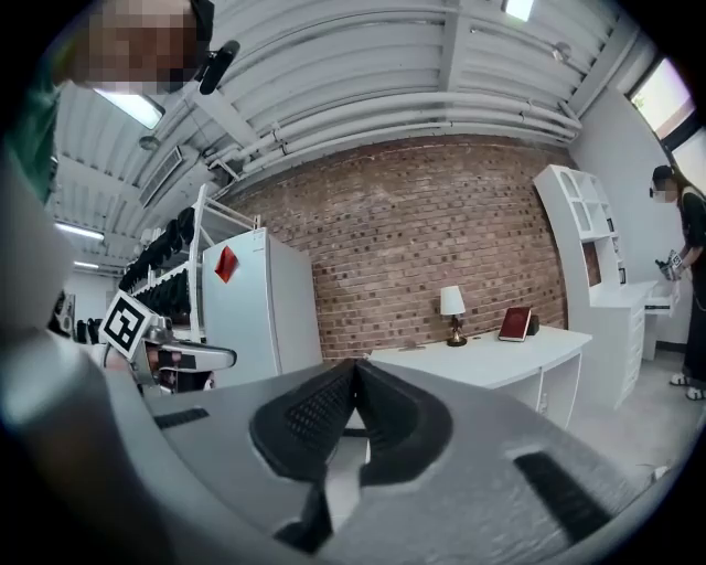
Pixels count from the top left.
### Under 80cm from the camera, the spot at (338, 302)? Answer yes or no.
No.

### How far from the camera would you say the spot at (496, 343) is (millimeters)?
Around 755mm.

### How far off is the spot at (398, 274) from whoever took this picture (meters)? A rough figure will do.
Around 1.18m.

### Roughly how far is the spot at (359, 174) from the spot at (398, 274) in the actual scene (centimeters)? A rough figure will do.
Around 93cm.

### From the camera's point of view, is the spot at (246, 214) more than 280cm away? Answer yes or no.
No.

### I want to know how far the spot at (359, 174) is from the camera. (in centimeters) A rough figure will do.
Around 132cm.

